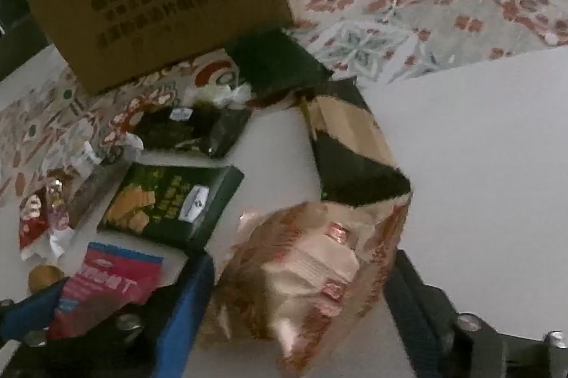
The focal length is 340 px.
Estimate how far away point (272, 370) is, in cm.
11.2
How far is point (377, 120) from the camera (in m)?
0.18
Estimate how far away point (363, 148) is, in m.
0.15
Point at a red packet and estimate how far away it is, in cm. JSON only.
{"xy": [114, 277], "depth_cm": 14.2}
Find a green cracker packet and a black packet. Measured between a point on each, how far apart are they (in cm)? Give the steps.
Green cracker packet: at (169, 206), depth ~ 16.3 cm
Black packet: at (358, 170), depth ~ 14.7 cm
Offset in the image plane ~ 9.4 cm
Depth offset = 16.3 - 14.7 = 1.6 cm
Distance = sqrt(offset in the image plane**2 + depth offset**2) = sqrt(9.4**2 + 1.6**2) = 9.5 cm
